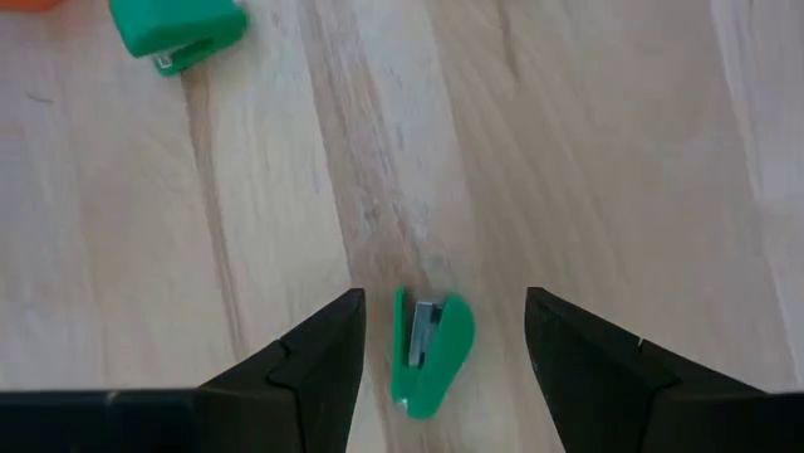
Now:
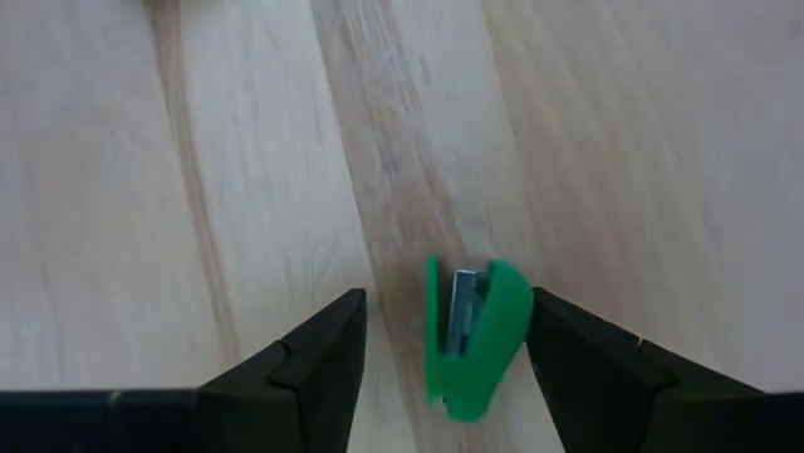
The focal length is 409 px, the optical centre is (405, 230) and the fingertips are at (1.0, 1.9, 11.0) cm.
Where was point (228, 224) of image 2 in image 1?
[242, 258]
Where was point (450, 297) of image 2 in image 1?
[412, 322]
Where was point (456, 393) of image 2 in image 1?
[415, 397]
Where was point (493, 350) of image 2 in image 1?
[444, 363]
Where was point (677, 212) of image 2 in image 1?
[598, 256]
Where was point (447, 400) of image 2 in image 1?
[409, 403]
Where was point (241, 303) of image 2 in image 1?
[251, 321]
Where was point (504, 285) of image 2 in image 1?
[453, 314]
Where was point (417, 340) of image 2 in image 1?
[388, 355]
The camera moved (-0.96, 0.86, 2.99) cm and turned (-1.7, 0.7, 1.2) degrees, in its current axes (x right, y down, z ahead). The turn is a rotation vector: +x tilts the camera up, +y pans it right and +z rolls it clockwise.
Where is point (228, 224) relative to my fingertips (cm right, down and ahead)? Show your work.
Same point in image 1: (242, 258)
Lens distortion: small
Corrected for the turn = (242, 258) rotated by (1.7, -0.7, -1.2) degrees = (237, 249)
Disparity in y = 249 - 224 = 25 px
Pixels from centre = 249 - 230 = 19 px
Depth = (focal length * move down - pixels from centre * move ahead) / disparity = (409 * 0.86 - 19 * 2.99) / 25 = (351.74 - 56.81) / 25 = 294.93 / 25 = 11.8 cm
Right of the camera = (x - centre x) * depth / focal length = (228 - 405) * 11.8 / 409 = -5.1 cm
Down from the camera = (y - centre y) * depth / focal length = (224 - 230) * 11.8 / 409 = -0.2 cm
From the fingertips = (right, down, depth) - fingertips = (-5.1, -0.2, 11.8) - (1.0, 1.9, 11.0) = (-6.1, -2.1, 0.8) cm
Between the fingers? no
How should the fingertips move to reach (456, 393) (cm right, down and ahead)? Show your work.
Same point in image 1: (415, 397)
Lens distortion: small
Corrected for the turn = (415, 397) rotated by (1.7, -0.7, -1.2) degrees = (413, 383)
Disparity in x = 413 - 456 = -43 px
Pixels from centre = 413 - 405 = 8 px
Depth = (focal length * move right - pixels from centre * move ahead) / disparity = (409 * (-0.96) - 8 * 2.99) / (-43) = (-392.64 - 23.92) / (-43) = -416.56 / (-43) = 9.7 cm
Right of the camera = (x - centre x) * depth / focal length = (456 - 405) * 9.7 / 409 = 1.2 cm
Down from the camera = (y - centre y) * depth / focal length = (393 - 230) * 9.7 / 409 = 3.9 cm
From the fingertips = (right, down, depth) - fingertips = (1.2, 3.9, 9.7) - (1.0, 1.9, 11.0) = (0.2, 2.0, -1.3) cm
Between the fingers? maybe
